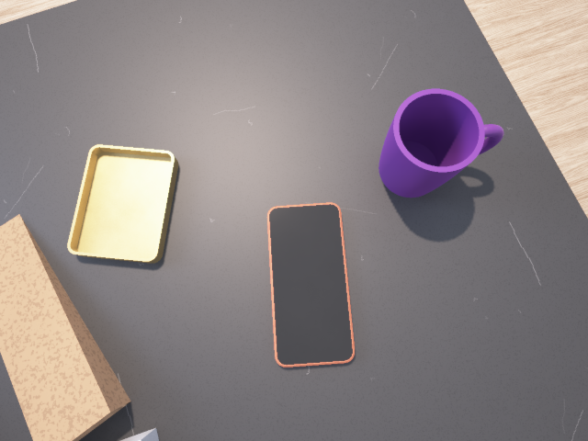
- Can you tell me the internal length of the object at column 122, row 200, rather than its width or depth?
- 10.2 cm
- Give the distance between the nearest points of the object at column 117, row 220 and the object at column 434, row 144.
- 19.5 cm
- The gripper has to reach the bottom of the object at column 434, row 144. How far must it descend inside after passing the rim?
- 7.9 cm
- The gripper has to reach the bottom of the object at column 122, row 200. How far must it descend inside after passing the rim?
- 1.1 cm
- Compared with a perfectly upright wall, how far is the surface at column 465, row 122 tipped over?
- 1°
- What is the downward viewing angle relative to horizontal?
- 77°
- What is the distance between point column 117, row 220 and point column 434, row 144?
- 30.9 cm
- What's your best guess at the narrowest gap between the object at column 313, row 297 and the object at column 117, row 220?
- 9.4 cm
